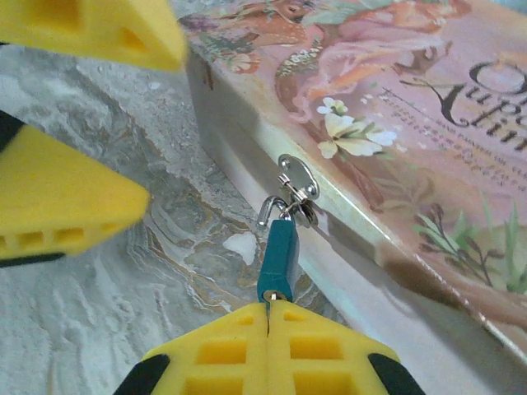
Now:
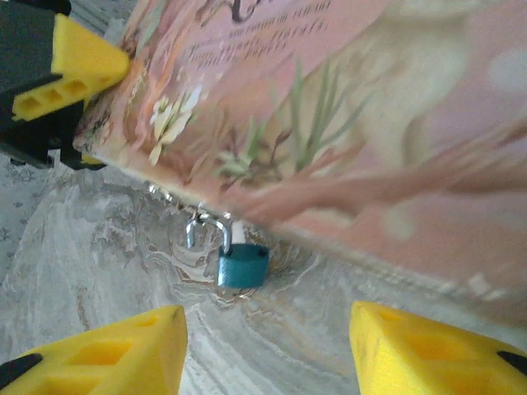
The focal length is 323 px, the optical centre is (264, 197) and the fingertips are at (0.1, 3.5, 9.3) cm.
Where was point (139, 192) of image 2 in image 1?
[129, 118]
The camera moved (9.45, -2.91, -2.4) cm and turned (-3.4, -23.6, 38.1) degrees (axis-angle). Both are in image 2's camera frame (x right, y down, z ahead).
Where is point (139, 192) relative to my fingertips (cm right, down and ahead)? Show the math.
Match in image 1: (129, 118)
Lens distortion: small
Corrected for the turn = (129, 118) rotated by (3.4, 23.6, -38.1) degrees = (236, 159)
Disparity in x = 236 - 139 = 97 px
Pixels from centre = 236 - 264 = -28 px
Depth = (focal length · move right - pixels from centre · move ahead) / disparity = (323 · 9.45 - (-28) · (-2.4)) / 97 = (3052.35 - 67.2) / 97 = 2985.15 / 97 = 30.8 cm
Right of the camera = (x - centre x) · depth / focal length = (139 - 264) · 30.8 / 323 = -11.9 cm
Down from the camera = (y - centre y) · depth / focal length = (192 - 197) · 30.8 / 323 = -0.5 cm
From the fingertips = (right, down, depth) - fingertips = (-11.9, -0.5, 30.8) - (0.1, 3.5, 9.3) = (-12.0, -4.0, 21.5) cm
Between the fingers? no
